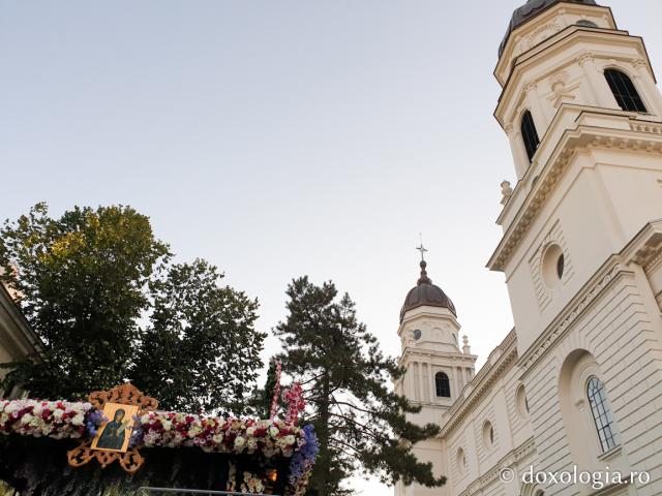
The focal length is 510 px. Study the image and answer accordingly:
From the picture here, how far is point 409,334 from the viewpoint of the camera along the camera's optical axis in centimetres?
5178

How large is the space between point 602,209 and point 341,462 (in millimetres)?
13075

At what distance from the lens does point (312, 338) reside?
22047 mm

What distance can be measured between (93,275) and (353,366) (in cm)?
1070

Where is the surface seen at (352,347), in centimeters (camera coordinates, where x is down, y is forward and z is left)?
(448, 2303, -95)

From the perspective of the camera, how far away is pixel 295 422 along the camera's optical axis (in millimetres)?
10094

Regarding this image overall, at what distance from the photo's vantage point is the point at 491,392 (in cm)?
3222

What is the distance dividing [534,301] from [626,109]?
9.53 m

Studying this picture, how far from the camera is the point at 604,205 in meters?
17.2

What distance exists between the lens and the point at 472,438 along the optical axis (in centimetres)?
3494

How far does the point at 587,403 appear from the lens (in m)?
17.2

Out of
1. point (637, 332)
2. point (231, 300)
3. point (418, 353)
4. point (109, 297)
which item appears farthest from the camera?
point (418, 353)

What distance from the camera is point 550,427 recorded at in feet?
59.6

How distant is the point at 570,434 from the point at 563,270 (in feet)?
19.2

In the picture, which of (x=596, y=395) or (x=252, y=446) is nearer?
(x=252, y=446)

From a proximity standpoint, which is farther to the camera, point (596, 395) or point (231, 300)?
point (231, 300)

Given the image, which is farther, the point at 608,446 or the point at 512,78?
the point at 512,78

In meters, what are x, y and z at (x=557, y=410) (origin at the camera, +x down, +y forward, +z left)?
(5.68, 17.89, -7.88)

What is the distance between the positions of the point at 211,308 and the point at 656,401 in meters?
15.9

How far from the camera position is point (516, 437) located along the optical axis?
1112 inches

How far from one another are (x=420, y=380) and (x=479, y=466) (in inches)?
537

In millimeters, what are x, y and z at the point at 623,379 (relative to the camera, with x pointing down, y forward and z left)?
(3761, 14641, -8334)

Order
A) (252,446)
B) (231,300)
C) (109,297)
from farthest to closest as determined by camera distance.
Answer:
1. (231,300)
2. (109,297)
3. (252,446)
